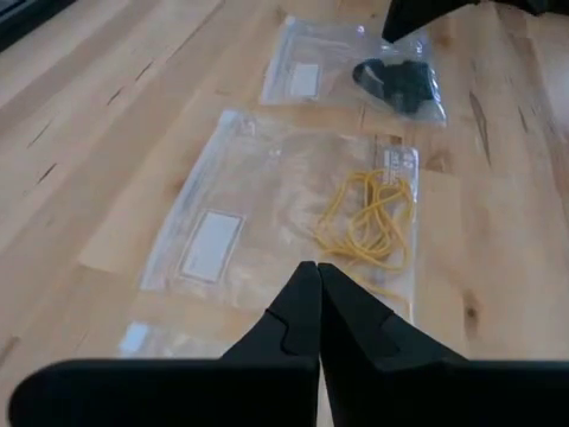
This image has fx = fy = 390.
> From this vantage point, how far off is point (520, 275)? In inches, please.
9.3 in.
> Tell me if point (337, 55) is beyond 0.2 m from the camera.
Yes.
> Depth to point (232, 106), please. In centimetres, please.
31.5 cm.
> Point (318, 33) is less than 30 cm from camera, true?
No.
